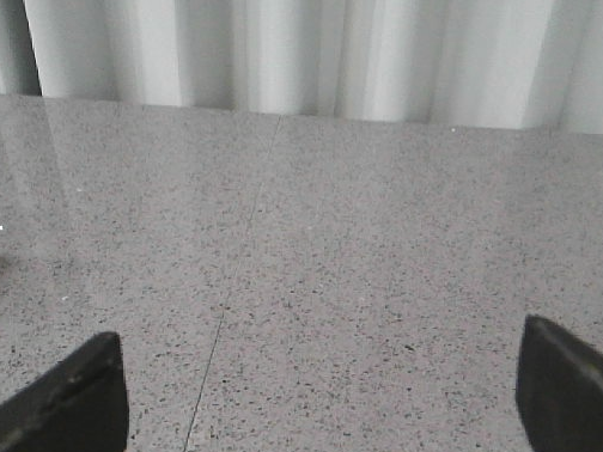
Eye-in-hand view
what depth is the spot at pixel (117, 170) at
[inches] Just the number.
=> 22.0
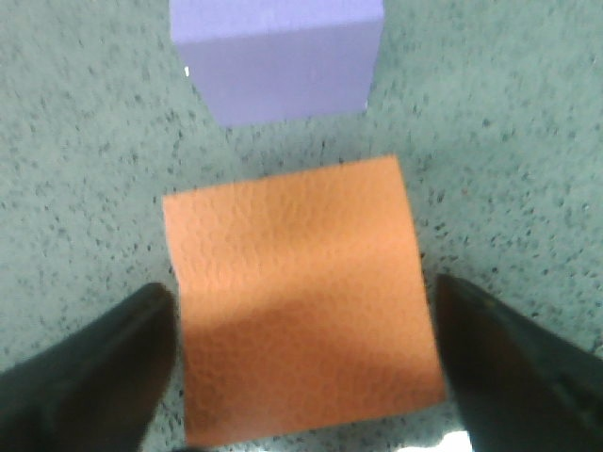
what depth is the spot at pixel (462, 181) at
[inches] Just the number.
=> 7.0
